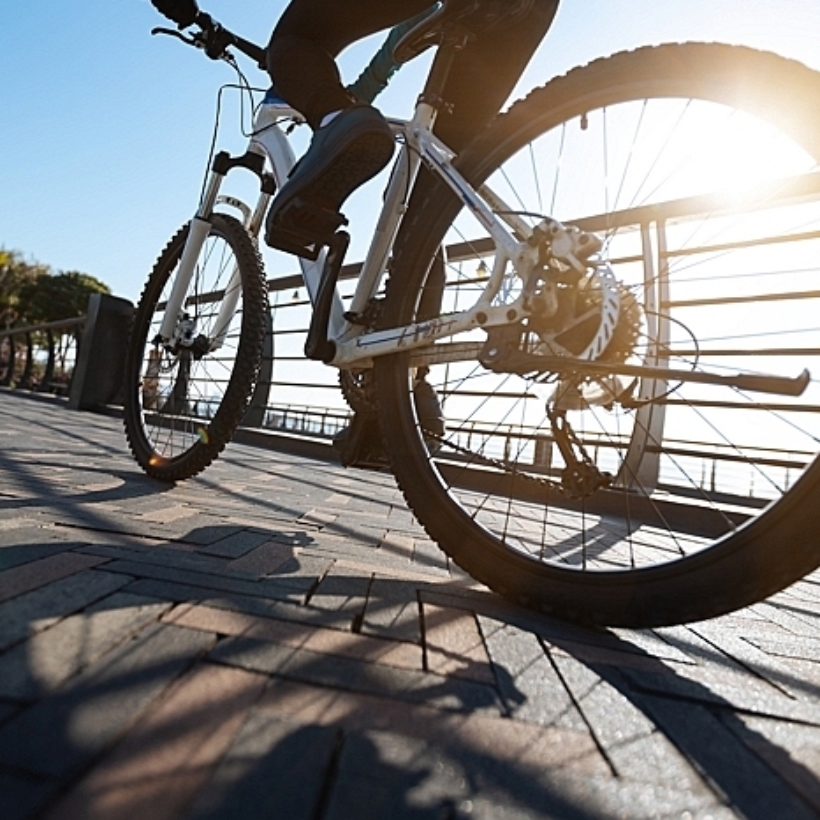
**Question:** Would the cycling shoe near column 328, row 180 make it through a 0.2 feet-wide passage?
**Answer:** no

